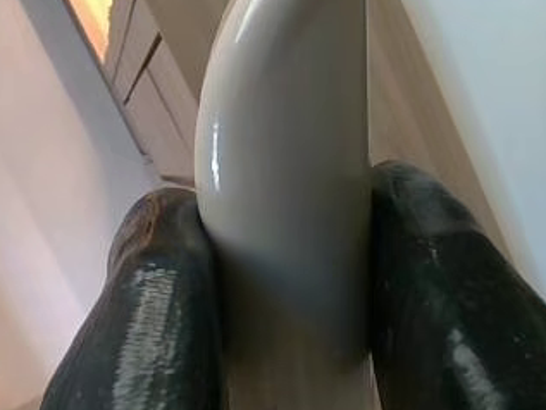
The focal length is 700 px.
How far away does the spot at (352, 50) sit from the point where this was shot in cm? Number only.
7.6
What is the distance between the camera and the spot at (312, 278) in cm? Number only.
8.2
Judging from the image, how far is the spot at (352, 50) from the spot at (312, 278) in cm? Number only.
2.6
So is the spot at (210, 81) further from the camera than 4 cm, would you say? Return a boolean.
True
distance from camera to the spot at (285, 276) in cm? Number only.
8.2
